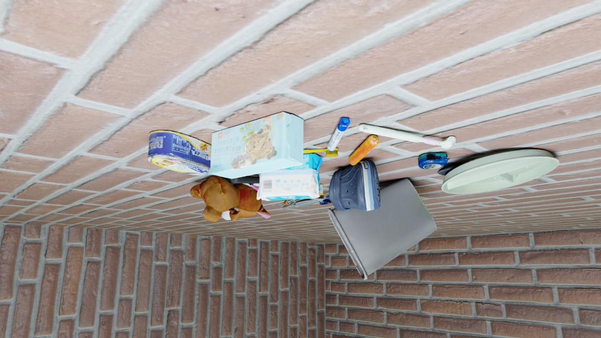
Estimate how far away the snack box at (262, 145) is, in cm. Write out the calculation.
Endpoints: (210, 154), (303, 136)
Real size ≈ 15.4 cm
Size in pixels = sqrt((303 - 210)^2 + (154 - 136)^2) = 95 px
Focal length ≈ 430 px
Depth = focal length * real size / size in pixels = 430 * 15.4 / 95 = 69.7 cm
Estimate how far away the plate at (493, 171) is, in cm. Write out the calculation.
Endpoints: (441, 185), (558, 159)
Real size ≈ 25.1 cm
Size in pixels = sqrt((558 - 441)^2 + (185 - 159)^2) = 120 px
Depth = focal length * real size / size in pixels = 430 * 25.1 / 120 = 89.9 cm
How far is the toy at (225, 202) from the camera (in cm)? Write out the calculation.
Endpoints: (190, 190), (270, 217)
Real size ≈ 22.0 cm
Size in pixels = sqrt((270 - 190)^2 + (217 - 190)^2) = 84 px
Depth = focal length * real size / size in pixels = 430 * 22.0 / 84 = 112.6 cm
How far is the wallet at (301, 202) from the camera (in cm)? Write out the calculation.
Endpoints: (282, 205), (323, 199)
Real size ≈ 12.8 cm
Size in pixels = sqrt((323 - 282)^2 + (205 - 199)^2) = 41 px
Depth = focal length * real size / size in pixels = 430 * 12.8 / 41 = 134.2 cm
